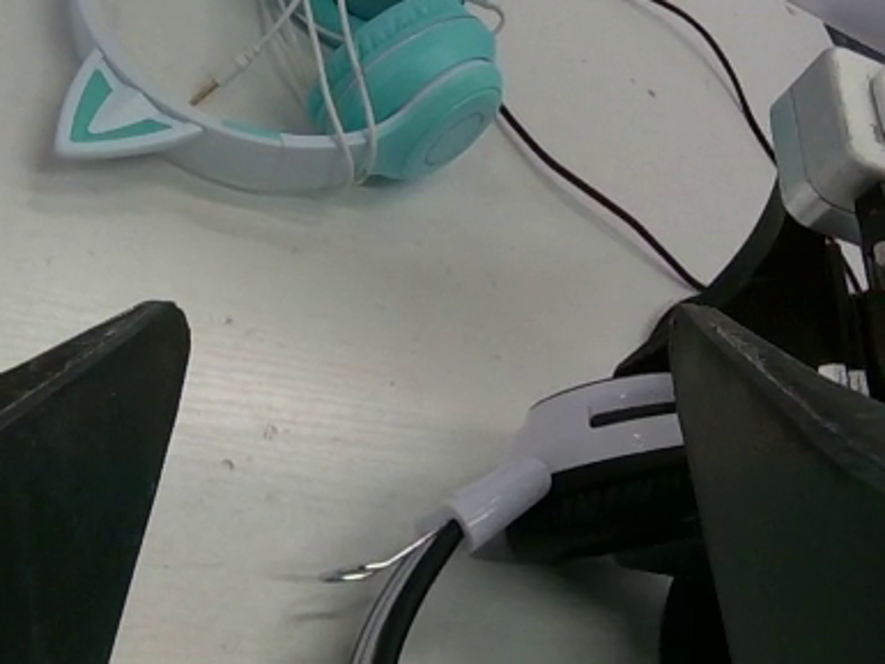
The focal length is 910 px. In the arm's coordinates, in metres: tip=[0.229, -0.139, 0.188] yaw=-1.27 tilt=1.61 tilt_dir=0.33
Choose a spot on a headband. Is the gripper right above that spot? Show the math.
Headband: pixel (382, 653)
Going straight down, the gripper lands at: (113, 625)
Gap right in the picture ≈ 0.068 m
Gap up in the picture ≈ -0.006 m
Picture right, in the arm's axes = (cos(yaw), sin(yaw)) = (cos(-1.27), sin(-1.27)) = (0.296, -0.955)
Picture up, in the arm's axes = (-sin(yaw), cos(yaw)) = (0.955, 0.296)
Move = gap right · picture right + gap up · picture up = 0.068 · (0.296, -0.955) + (-0.006) · (0.955, 0.296) = (0.014, -0.067) m
New position = tip + move = (0.229, -0.139) + (0.014, -0.067) = (0.243, -0.206) m
Length of the move = √(0.014² + (-0.067)²) = 0.068 m
Lined up (within 0.02 m)? 0.068 ≥ 0.02, so no
